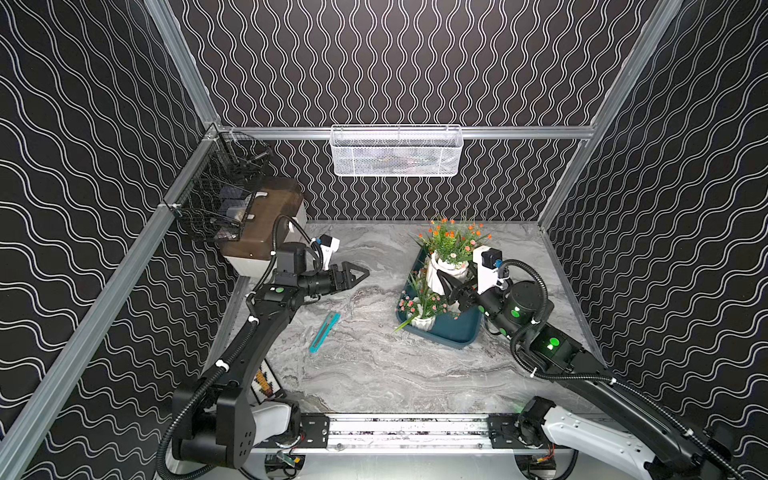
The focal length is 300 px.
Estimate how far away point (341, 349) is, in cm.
89.6
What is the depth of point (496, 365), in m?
0.869
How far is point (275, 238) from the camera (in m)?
0.625
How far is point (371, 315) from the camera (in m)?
0.967
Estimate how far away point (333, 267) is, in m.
0.693
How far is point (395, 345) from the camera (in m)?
0.907
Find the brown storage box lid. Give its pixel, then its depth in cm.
(262, 234), 92.6 cm
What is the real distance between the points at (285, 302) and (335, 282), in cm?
14.4
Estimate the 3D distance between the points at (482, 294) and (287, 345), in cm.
61.0
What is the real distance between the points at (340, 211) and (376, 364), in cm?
63.6
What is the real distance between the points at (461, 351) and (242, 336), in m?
0.629
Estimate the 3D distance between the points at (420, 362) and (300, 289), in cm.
44.2
